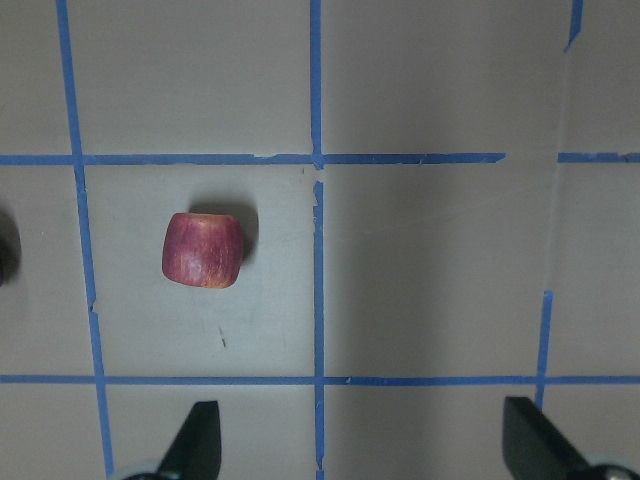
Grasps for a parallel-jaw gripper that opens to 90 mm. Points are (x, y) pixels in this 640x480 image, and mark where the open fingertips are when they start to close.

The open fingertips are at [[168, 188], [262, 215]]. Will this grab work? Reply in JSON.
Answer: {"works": false, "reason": "slips"}

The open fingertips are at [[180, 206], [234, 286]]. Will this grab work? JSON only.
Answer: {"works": true}

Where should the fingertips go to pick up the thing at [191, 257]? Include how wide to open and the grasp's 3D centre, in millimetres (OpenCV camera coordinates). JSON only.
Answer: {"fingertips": [[158, 238], [253, 254]], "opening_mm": 89, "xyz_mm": [-109, 4, 433]}

